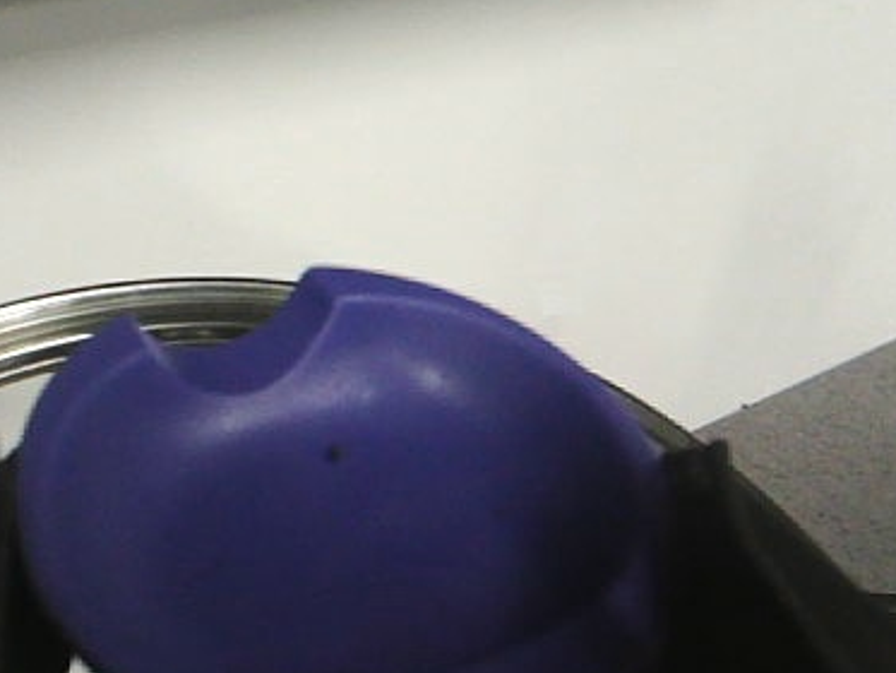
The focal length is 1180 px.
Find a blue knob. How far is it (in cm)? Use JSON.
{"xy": [347, 539], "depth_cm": 11.0}
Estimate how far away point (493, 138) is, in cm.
46.0
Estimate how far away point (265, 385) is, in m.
0.12
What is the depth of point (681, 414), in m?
0.60
